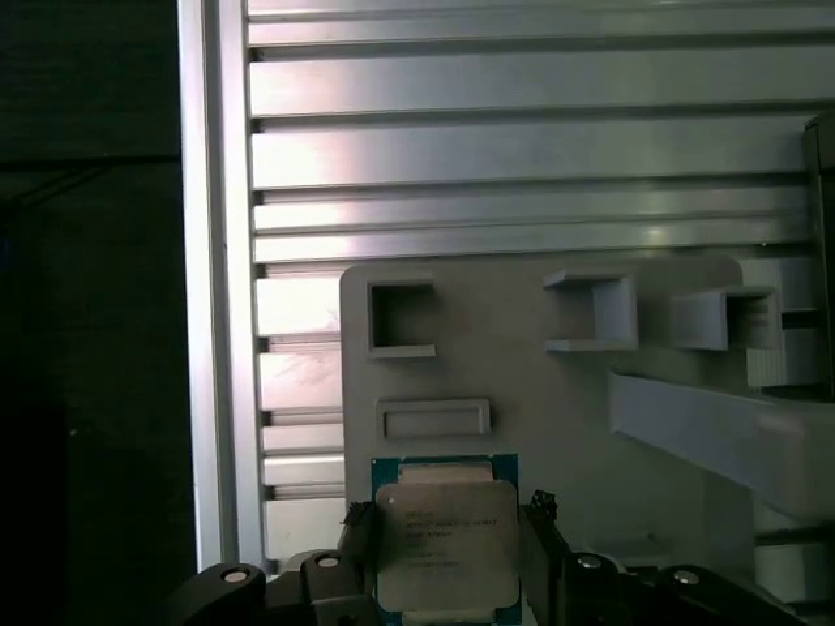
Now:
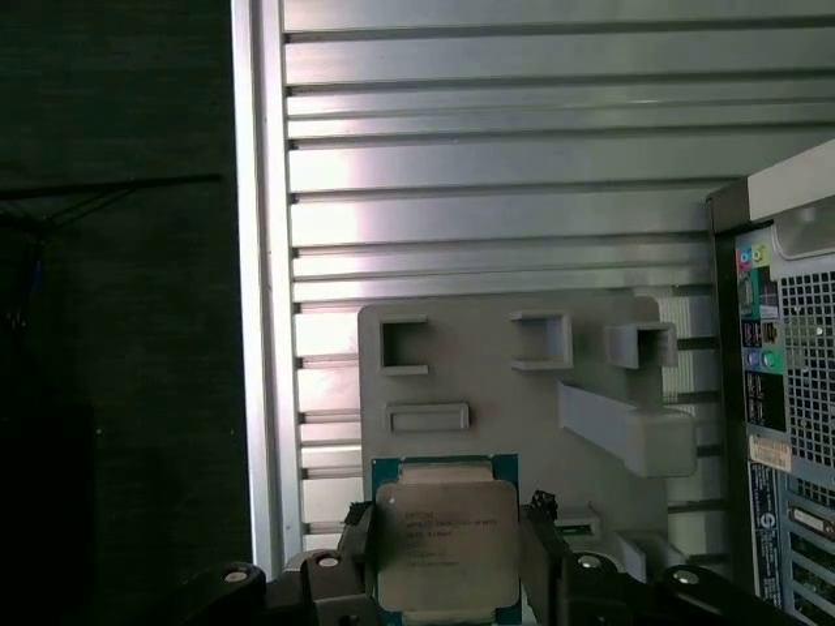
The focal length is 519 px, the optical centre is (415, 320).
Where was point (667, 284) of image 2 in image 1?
[750, 243]
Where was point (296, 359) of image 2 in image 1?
[259, 339]
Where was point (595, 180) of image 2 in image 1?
[656, 104]
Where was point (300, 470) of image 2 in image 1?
[263, 488]
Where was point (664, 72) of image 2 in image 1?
out of view
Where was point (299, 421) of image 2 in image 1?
[262, 423]
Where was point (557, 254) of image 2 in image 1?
[606, 202]
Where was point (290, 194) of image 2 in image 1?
[251, 120]
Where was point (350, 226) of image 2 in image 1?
[331, 162]
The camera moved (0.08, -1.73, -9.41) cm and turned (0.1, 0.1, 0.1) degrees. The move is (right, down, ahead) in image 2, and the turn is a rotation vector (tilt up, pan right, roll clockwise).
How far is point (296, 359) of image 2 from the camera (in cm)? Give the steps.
Same point in image 1: (259, 339)
Lens distortion: small
Without the rotation = (259, 339) rotated by (-0.1, -0.1, -0.1) degrees = (258, 340)
Disparity in x = 258 - 296 = -38 px
Pixels from centre = 258 - 415 = -157 px
Depth = (focal length · move right - pixels from centre · move ahead) / disparity = (519 · 0.08 - (-157) · (-9.41)) / (-38) = (41.52 - 1477.37) / (-38) = -1435.85 / (-38) = 37.8 cm
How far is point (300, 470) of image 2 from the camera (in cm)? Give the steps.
Same point in image 1: (263, 488)
Lens distortion: small
Without the rotation = (263, 488) rotated by (-0.1, -0.1, -0.1) degrees = (262, 489)
Disparity in x = 262 - 300 = -38 px
Pixels from centre = 262 - 415 = -153 px
Depth = (focal length · move right - pixels from centre · move ahead) / disparity = (519 · 0.08 - (-153) · (-9.41)) / (-38) = (41.52 - 1439.73) / (-38) = -1398.21 / (-38) = 36.8 cm
